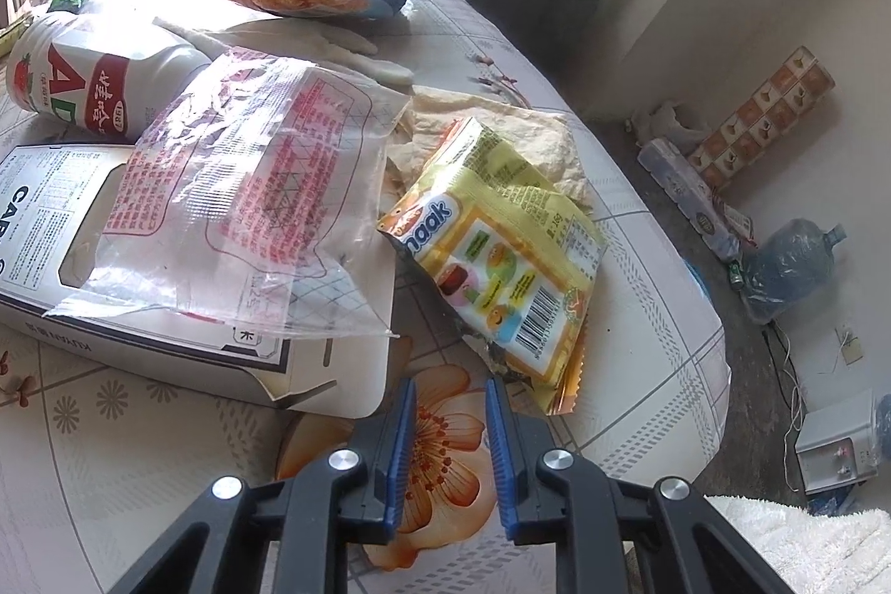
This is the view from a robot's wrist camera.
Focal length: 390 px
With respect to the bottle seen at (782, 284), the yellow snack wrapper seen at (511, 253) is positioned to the left in the frame.
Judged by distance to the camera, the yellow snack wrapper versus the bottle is closer.
